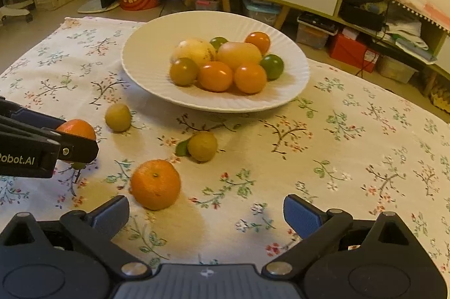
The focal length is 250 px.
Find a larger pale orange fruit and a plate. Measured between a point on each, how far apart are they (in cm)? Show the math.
Larger pale orange fruit: pixel (155, 181), depth ≈ 16.9 cm
Plate: pixel (148, 48), depth ≈ 27.4 cm
Gap across the image ≈ 14.4 cm
Depth gap = 27.4 - 16.9 = 10.5 cm
Distance = sqrt(gap across the image^2 + depth gap^2) = sqrt(14.4^2 + 10.5^2) = 17.8 cm
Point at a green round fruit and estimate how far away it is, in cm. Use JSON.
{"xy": [271, 63], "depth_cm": 24.6}
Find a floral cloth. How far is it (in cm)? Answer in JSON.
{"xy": [352, 146], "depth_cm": 22.9}
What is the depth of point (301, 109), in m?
0.257
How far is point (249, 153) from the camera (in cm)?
21.7
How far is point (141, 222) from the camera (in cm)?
17.6
